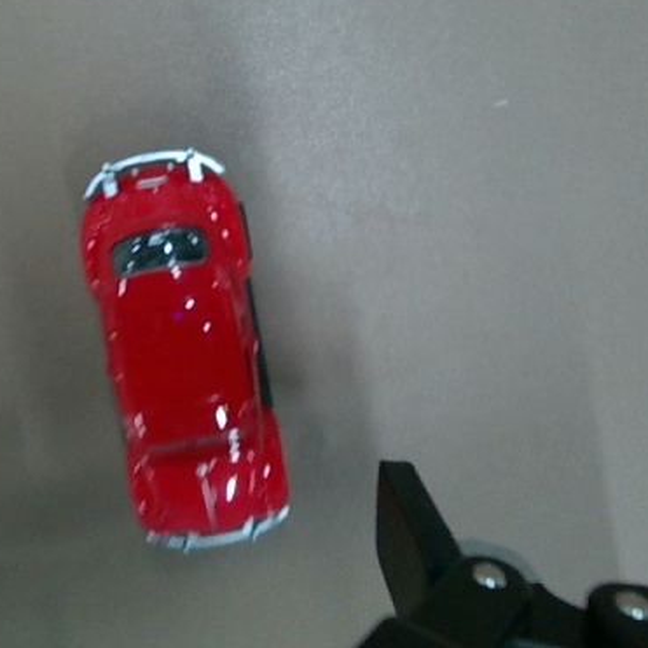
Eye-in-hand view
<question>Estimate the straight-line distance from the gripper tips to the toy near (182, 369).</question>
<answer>Looks like 2.6 cm.</answer>
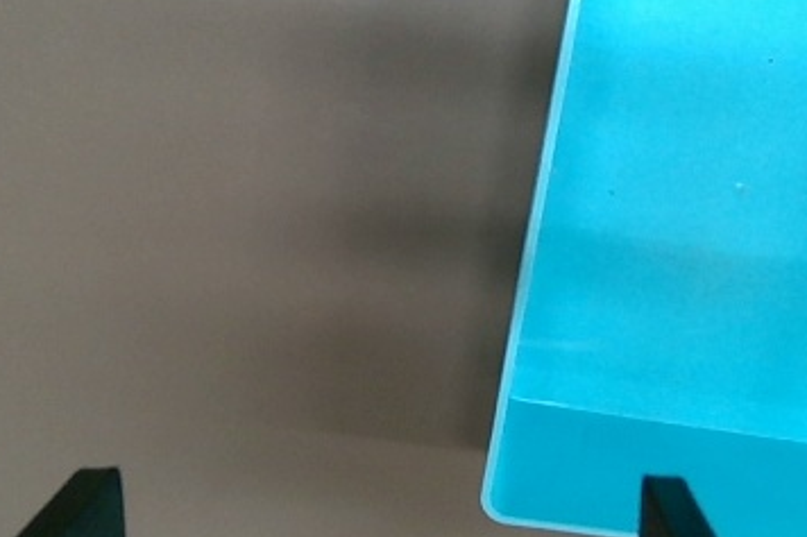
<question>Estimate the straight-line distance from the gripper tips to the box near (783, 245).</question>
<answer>Looks like 37.4 cm.</answer>
